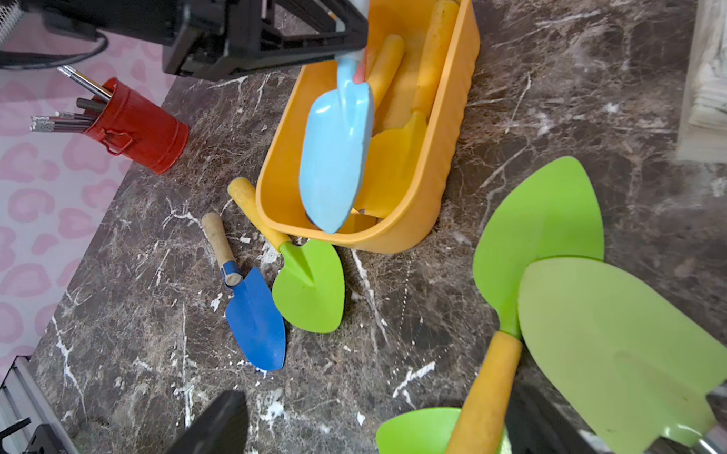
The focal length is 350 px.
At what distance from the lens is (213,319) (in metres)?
0.390

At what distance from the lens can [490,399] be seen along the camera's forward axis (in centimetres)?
19.7

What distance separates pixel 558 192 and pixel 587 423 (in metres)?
0.121

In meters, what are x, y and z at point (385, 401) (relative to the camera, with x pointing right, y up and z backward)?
(0.016, -0.115, -0.257)

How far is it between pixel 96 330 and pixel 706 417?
2.133 feet

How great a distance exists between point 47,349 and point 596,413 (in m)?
0.746

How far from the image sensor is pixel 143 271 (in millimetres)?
508

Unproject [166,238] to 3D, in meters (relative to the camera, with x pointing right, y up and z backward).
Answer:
(-0.279, -0.014, -0.507)

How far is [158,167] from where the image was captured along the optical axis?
575 mm

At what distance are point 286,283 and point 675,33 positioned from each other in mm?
354

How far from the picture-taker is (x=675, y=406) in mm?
168

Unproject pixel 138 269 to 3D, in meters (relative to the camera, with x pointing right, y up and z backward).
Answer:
(-0.322, -0.055, -0.517)

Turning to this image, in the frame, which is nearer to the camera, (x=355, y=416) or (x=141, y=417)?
(x=355, y=416)

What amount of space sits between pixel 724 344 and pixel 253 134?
1.585ft

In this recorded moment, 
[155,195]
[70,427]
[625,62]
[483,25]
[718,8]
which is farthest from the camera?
[155,195]

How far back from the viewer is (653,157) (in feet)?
0.709

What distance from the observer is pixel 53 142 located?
2.067 ft

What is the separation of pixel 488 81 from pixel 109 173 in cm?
72.5

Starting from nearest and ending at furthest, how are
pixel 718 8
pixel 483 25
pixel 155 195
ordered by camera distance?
pixel 718 8 < pixel 483 25 < pixel 155 195

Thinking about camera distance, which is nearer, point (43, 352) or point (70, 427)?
point (70, 427)

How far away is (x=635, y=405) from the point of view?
175 mm

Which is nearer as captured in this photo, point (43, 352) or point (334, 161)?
point (334, 161)

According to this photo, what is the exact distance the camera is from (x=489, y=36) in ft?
1.045
